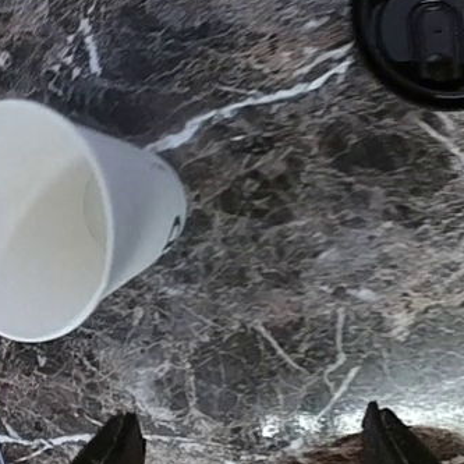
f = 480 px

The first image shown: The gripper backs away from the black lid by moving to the left.
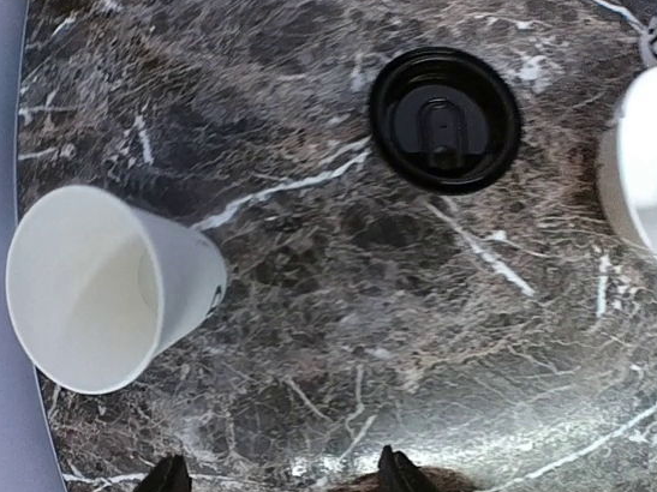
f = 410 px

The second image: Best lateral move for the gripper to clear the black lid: left.
